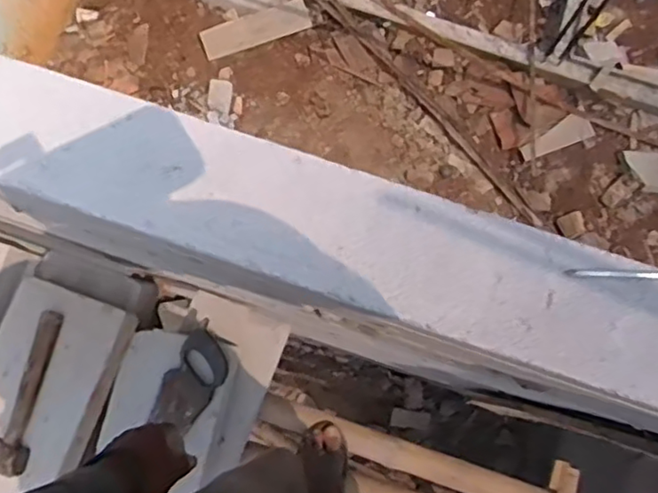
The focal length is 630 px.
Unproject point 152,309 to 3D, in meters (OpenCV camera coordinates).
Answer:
(-0.337, 0.121, 1.220)

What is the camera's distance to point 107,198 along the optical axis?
36.2cm

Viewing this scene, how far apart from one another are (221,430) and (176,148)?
959mm

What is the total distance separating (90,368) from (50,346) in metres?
0.081

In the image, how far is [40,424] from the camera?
1.100 m

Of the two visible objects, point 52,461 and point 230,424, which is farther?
point 230,424

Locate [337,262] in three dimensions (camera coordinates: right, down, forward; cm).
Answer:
(0.5, 0.9, 34.9)

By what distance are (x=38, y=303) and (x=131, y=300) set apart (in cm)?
15.8

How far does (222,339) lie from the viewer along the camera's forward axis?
1252 millimetres

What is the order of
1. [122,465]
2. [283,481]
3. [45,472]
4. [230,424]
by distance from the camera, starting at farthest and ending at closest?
[230,424] → [45,472] → [283,481] → [122,465]

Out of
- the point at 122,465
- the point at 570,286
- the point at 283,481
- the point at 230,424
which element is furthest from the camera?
the point at 230,424

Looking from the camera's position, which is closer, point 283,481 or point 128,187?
point 128,187

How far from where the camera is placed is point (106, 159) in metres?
0.367

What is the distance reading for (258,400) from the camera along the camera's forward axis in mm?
1295

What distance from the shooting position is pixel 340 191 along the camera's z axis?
0.354m

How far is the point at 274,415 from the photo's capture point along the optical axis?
133.3 centimetres

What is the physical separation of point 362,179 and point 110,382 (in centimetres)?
95.7

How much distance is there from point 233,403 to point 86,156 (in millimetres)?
957

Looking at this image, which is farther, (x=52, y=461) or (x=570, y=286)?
(x=52, y=461)

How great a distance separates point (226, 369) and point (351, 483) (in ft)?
1.207

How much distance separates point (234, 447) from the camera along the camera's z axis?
4.196 feet

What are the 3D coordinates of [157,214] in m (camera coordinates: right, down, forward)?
(-0.096, -0.018, 0.359)

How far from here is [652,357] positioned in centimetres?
33.7
